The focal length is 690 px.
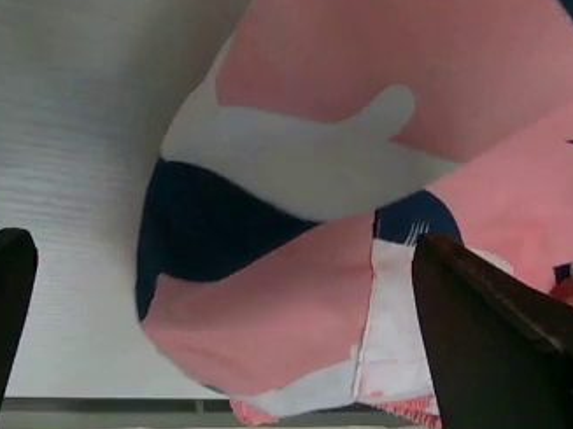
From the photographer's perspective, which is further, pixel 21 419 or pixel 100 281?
pixel 21 419

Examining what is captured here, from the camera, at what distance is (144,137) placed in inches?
6.52

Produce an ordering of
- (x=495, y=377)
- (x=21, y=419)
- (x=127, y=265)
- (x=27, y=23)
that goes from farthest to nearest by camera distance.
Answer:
(x=21, y=419), (x=127, y=265), (x=27, y=23), (x=495, y=377)

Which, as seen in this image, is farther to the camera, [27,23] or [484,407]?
[27,23]

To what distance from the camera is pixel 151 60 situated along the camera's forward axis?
5.76 inches

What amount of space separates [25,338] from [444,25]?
18.5 cm

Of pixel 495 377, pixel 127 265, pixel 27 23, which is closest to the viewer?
pixel 495 377

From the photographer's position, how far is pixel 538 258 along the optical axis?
0.187m

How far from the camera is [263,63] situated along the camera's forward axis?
12.2cm

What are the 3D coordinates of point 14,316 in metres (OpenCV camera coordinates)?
(-0.055, 0.021, 0.137)

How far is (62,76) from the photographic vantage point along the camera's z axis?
145 millimetres

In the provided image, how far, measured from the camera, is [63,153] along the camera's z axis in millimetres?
165

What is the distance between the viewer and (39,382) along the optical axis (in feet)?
0.871

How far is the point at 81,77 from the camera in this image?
0.147 m

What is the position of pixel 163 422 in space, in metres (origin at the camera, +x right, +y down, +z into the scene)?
(-0.057, 0.097, 0.321)

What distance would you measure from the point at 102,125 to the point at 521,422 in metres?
0.111

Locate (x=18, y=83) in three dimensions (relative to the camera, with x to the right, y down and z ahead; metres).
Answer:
(-0.058, -0.029, 0.144)

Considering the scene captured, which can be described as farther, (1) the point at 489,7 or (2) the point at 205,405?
(2) the point at 205,405

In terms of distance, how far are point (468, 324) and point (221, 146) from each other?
0.056 meters

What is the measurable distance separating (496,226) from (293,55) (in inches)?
3.30

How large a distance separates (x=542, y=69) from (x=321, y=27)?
0.037 meters

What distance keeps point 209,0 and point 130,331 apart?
0.144 m

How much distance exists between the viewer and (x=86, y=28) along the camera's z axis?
5.37 inches
